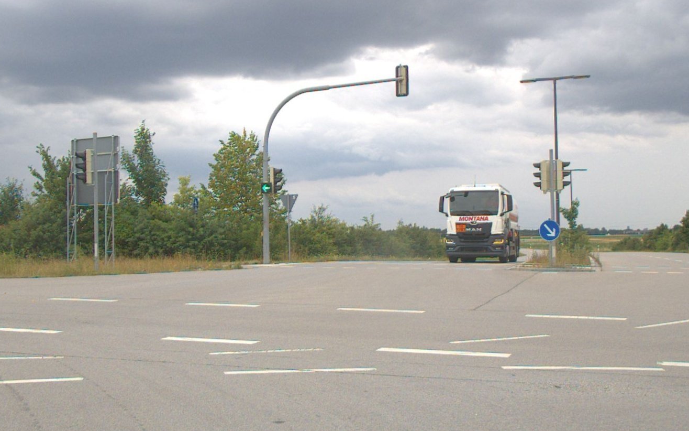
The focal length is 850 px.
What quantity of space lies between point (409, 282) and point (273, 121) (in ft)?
41.4

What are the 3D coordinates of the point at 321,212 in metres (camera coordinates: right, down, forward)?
(-1.27, -0.16, 45.42)

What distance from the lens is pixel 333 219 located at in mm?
44425

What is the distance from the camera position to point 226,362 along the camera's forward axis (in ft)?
29.0

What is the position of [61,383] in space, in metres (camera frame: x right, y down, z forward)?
(-2.63, 1.48, 7.75)

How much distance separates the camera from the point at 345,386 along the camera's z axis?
24.8 ft

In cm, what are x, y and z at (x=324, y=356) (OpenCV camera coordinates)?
(-22, 147, 925)

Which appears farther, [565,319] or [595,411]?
[565,319]

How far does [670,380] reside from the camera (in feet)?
25.7

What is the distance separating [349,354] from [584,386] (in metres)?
2.69

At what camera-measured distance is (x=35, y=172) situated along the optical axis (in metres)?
36.1

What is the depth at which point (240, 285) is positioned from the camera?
1884 cm

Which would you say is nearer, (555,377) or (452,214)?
(555,377)

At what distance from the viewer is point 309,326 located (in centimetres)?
1164

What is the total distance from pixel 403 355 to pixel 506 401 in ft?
7.76

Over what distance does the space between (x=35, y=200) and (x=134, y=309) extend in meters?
21.4

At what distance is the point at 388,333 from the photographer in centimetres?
1096

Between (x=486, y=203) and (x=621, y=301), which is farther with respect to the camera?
(x=486, y=203)

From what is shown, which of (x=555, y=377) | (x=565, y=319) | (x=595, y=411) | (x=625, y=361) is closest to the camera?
(x=595, y=411)

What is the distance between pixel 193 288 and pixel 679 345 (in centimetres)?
1078

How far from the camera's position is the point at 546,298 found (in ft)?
50.2

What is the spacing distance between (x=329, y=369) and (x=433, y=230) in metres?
64.1

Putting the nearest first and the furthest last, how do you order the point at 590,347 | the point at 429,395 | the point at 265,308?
the point at 429,395
the point at 590,347
the point at 265,308
